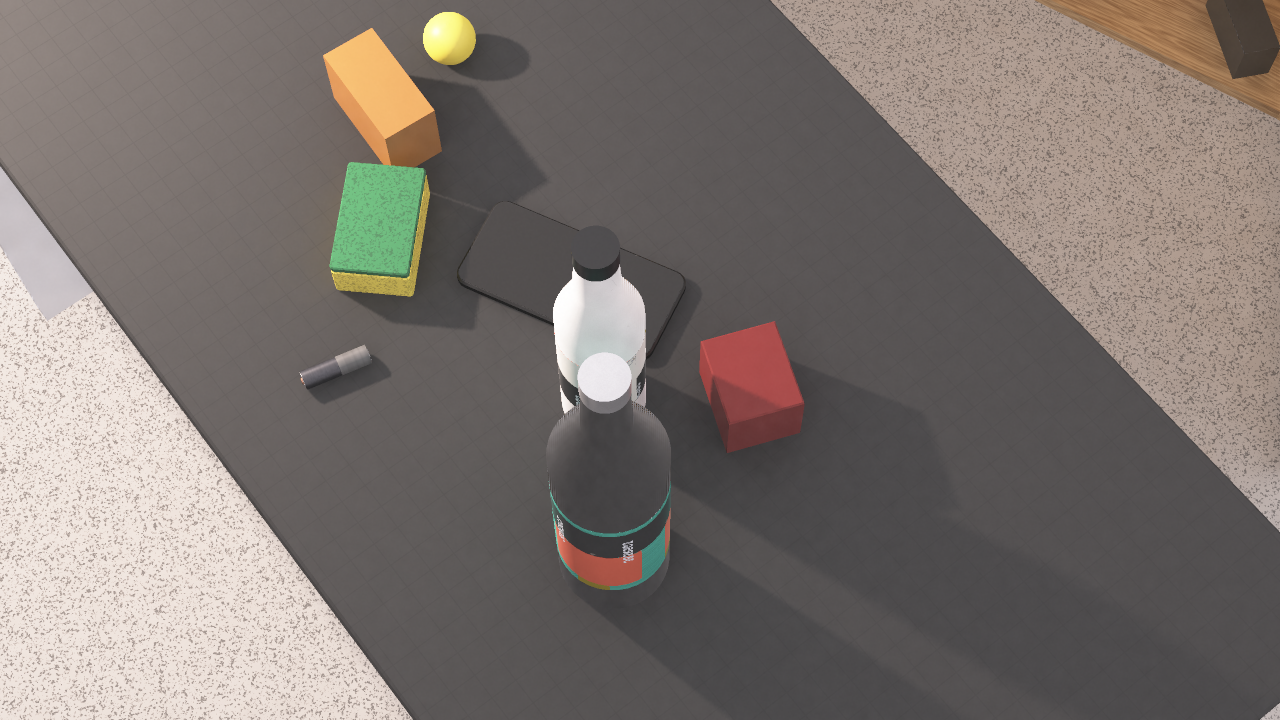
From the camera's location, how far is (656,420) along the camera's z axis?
128.0cm

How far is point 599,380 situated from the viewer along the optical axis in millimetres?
1173

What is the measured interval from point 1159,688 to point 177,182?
0.79m

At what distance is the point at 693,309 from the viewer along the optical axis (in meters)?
1.53

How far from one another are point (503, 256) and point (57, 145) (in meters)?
0.35

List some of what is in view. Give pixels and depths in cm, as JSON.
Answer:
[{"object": "block", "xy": [382, 101], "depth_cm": 153.2}, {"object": "battery", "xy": [335, 367], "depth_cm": 149.4}]

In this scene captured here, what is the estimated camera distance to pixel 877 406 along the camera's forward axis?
1493 millimetres

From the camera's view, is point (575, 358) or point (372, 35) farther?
point (372, 35)

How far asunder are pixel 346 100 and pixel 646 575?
0.44 meters

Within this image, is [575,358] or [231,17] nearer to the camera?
[575,358]

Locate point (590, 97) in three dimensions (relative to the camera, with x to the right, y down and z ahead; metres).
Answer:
(-0.038, -0.199, 1.600)

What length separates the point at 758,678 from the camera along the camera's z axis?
1.41 m

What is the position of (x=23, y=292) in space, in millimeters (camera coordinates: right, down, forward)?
(-688, -75, 2357)

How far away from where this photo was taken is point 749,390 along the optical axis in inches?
56.71

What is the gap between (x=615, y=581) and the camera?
4.527ft

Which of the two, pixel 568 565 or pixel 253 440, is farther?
pixel 253 440

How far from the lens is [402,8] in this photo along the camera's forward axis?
1.64 m

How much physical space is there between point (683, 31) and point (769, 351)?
0.31 m
